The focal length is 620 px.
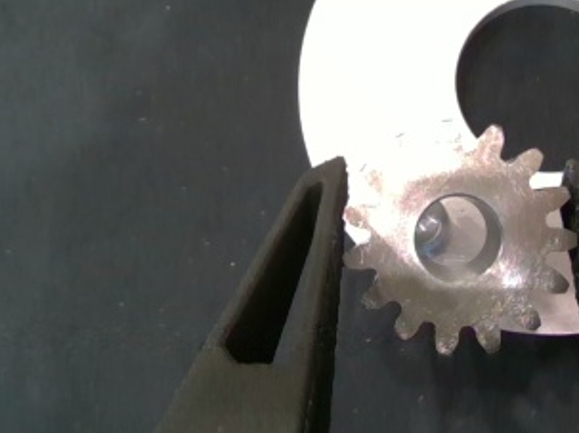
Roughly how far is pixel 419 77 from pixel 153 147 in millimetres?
81

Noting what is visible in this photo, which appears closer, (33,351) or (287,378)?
(287,378)

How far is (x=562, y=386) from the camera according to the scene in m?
0.167

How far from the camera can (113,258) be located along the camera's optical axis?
19.3 centimetres

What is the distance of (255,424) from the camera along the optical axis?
7.1 centimetres

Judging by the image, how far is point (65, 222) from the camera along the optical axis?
0.644 feet

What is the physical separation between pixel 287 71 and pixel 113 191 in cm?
6.2

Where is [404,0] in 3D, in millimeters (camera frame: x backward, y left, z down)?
(-176, -33, -63)

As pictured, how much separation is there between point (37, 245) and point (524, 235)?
0.147 metres

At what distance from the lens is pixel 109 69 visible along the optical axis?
0.649 ft

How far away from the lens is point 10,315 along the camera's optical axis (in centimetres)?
19.7

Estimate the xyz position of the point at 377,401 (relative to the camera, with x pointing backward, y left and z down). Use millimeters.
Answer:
(-176, -25, 53)

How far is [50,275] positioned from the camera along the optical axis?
0.196 meters

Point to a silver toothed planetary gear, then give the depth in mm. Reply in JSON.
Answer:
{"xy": [461, 241], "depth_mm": 106}

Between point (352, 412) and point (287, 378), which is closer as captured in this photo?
point (287, 378)

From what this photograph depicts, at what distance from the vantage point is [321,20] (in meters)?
0.181

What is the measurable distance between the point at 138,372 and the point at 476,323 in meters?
0.115

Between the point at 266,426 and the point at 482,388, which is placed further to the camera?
the point at 482,388
